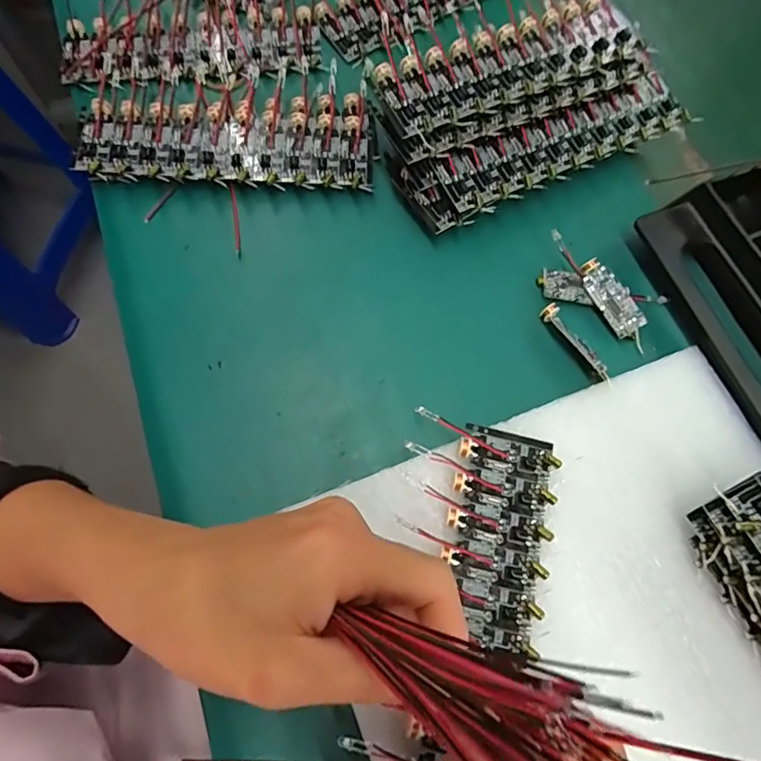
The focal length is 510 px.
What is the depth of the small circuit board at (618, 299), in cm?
26.9
